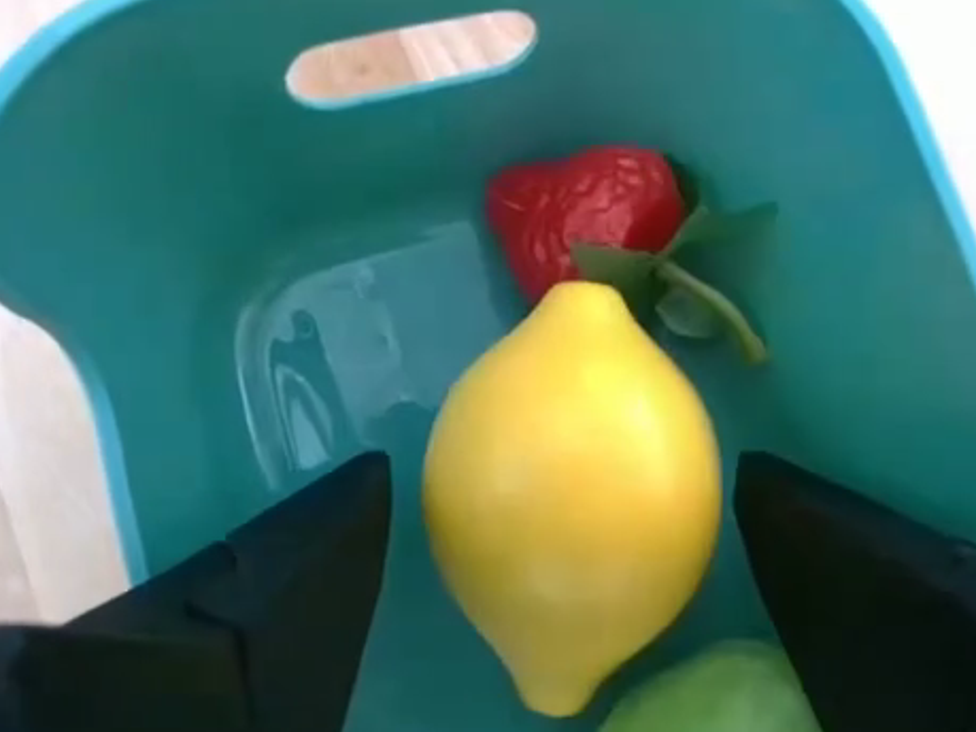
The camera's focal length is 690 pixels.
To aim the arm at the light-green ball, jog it 1.8 centimetres to the right and 1.7 centimetres down.
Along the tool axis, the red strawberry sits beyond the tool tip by 1.3 centimetres.
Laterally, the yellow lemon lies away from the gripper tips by 0.2 centimetres to the left.
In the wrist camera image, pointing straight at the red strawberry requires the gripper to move up.
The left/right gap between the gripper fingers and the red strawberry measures 0.3 centimetres to the right.
